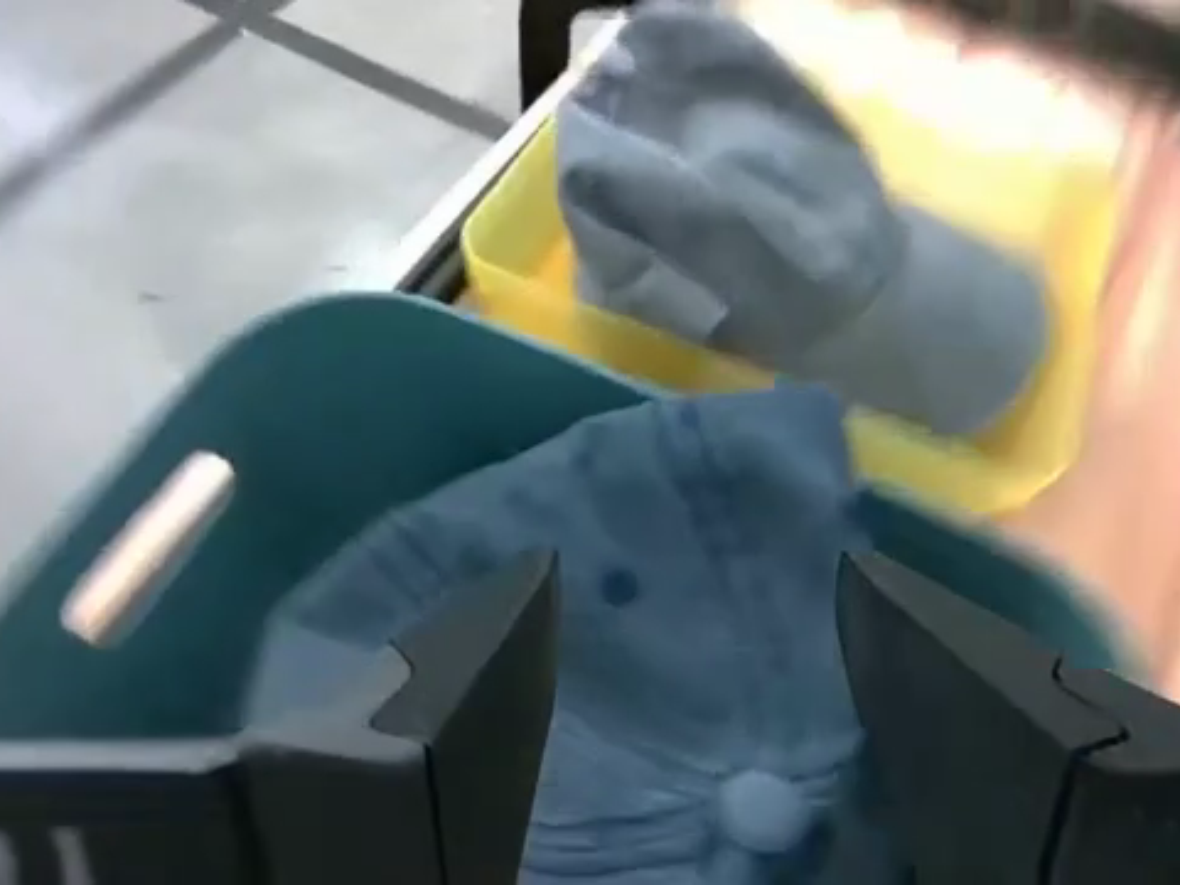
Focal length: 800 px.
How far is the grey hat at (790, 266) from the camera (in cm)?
33.5
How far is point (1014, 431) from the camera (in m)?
0.344
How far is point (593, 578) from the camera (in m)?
0.196
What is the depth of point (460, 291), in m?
0.382
